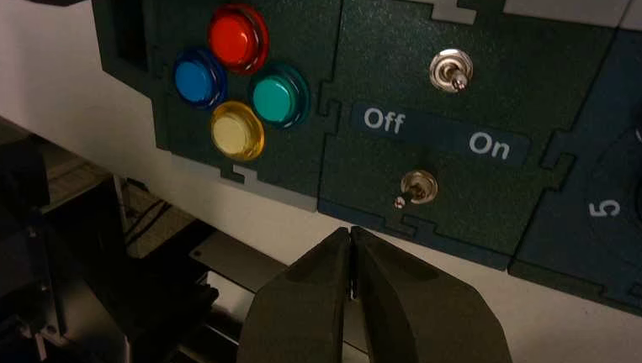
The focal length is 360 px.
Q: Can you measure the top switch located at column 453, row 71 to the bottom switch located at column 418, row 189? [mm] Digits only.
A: 54
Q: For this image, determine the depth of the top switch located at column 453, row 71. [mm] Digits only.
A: 142
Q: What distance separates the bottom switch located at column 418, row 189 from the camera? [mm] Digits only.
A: 165
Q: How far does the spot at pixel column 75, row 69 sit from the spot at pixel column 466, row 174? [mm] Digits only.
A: 359
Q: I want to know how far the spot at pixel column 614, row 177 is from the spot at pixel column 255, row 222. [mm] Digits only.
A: 262
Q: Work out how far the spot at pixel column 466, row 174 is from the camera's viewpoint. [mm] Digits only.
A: 157
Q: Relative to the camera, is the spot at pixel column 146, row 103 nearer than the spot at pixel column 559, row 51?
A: no
